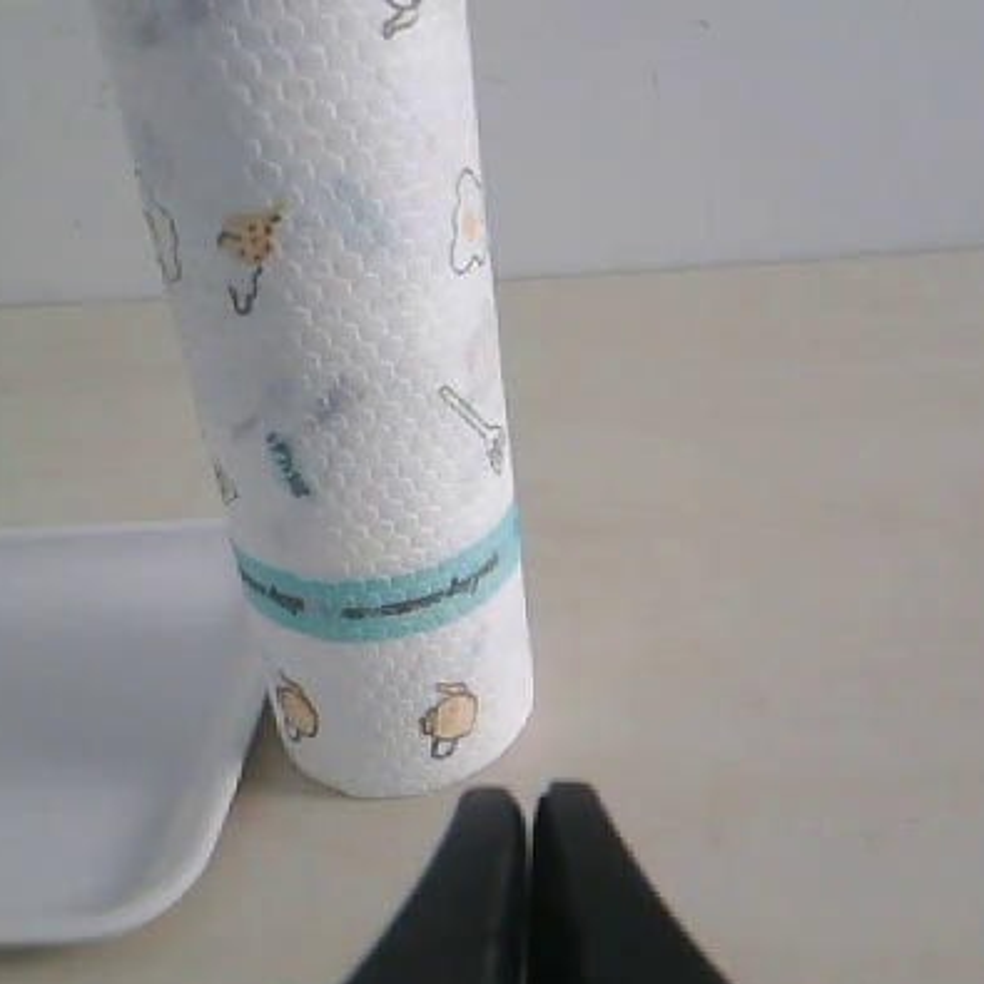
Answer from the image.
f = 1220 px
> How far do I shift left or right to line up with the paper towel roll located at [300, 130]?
The TCP must translate sideways to align with the paper towel roll located at [300, 130], by 0.047 m left.
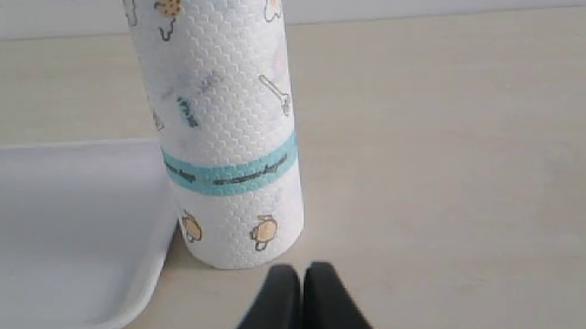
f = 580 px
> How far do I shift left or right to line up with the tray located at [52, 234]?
The TCP must translate sideways to align with the tray located at [52, 234], by 0.173 m left.
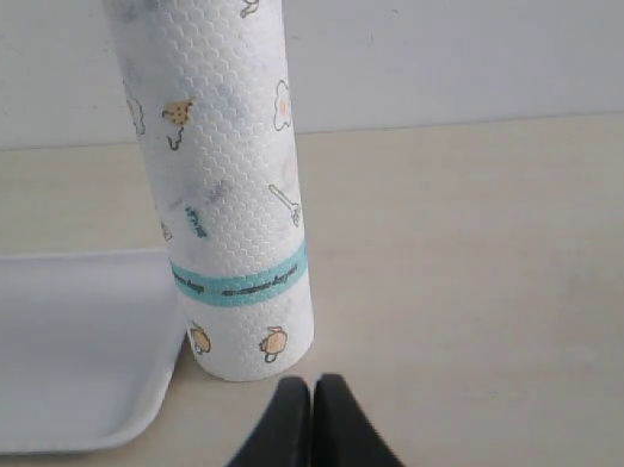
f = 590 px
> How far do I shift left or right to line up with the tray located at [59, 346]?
The TCP must translate sideways to align with the tray located at [59, 346], by 0.173 m left.
